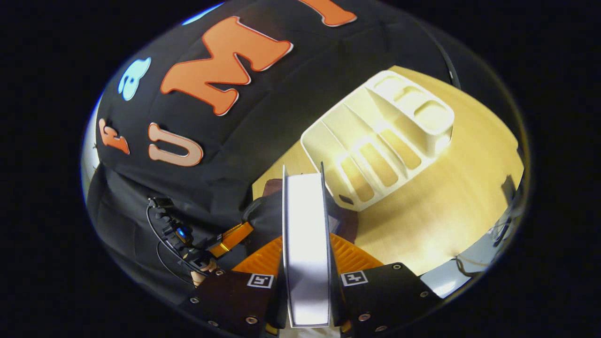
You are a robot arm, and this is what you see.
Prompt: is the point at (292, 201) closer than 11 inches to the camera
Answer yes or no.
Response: yes

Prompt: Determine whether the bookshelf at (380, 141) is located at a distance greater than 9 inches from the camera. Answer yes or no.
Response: yes

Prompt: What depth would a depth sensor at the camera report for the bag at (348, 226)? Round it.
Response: 14 inches

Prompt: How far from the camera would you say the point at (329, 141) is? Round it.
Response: 17 inches

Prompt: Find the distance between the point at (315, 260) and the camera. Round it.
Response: 4 inches

